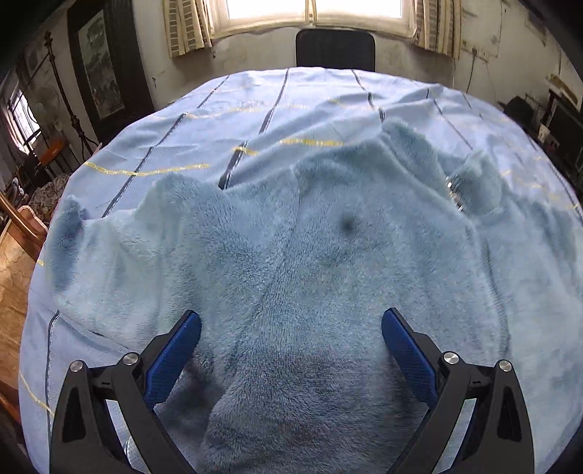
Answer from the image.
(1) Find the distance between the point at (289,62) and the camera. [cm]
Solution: 92.9cm.
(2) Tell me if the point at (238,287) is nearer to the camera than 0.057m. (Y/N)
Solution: N.
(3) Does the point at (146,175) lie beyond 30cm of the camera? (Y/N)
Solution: N.
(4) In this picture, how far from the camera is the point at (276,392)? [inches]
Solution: 3.4in.
